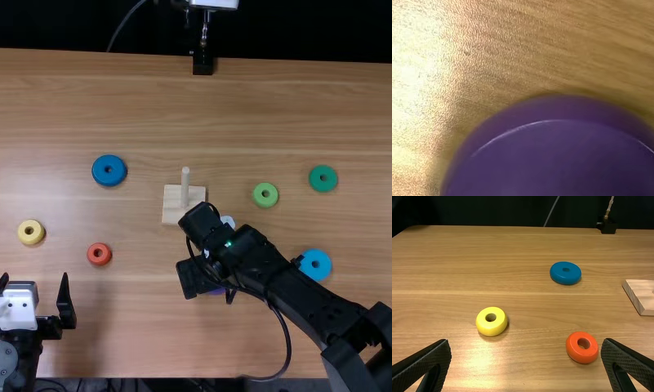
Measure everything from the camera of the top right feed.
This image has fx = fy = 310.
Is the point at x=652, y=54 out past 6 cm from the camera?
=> yes
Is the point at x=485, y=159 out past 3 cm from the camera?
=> yes
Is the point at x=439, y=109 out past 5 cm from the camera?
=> yes
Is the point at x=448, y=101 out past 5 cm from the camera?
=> yes
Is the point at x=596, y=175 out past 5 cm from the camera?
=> yes
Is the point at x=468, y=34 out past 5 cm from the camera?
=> yes
